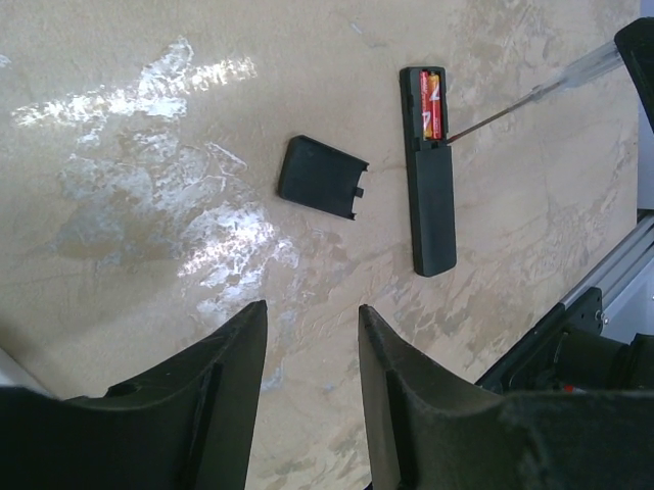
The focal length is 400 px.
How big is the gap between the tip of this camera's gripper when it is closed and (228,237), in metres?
0.09

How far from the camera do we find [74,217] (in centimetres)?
17.7

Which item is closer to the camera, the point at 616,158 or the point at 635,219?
the point at 616,158

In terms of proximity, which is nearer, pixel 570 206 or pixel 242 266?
pixel 242 266

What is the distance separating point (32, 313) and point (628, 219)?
0.65 meters

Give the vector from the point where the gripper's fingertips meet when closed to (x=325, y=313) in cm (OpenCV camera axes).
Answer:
(0.3, 1.9, 11.9)

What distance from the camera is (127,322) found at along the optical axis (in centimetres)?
19.7

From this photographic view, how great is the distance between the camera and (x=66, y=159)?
0.17 m

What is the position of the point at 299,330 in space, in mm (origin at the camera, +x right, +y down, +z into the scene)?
(-22, 53, 257)

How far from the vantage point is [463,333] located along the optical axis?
0.36 meters

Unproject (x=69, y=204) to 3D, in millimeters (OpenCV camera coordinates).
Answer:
(-117, -19, 175)

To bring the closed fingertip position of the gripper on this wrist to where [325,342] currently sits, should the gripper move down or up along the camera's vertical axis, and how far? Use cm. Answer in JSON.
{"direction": "down", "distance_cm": 4.0}

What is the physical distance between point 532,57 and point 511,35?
3.8 cm

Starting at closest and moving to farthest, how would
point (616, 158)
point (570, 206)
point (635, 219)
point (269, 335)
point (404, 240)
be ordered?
point (269, 335), point (404, 240), point (570, 206), point (616, 158), point (635, 219)

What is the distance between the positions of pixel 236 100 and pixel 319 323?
14.6cm

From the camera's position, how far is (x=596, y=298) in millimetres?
486

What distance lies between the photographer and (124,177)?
7.30 inches

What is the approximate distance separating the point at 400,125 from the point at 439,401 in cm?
24.1

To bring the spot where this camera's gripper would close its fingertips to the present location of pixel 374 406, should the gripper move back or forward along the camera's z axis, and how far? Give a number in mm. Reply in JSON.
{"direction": "back", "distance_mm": 57}

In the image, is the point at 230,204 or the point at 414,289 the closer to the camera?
the point at 230,204

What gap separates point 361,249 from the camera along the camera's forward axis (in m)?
0.28

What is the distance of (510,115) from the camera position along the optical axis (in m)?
0.35

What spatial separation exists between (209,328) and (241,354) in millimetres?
127

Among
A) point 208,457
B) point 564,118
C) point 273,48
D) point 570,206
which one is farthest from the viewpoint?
point 570,206

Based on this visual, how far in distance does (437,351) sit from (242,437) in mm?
265

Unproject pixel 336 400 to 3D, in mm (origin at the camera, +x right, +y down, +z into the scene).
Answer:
(2, 110, 285)

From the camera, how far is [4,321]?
16.8cm
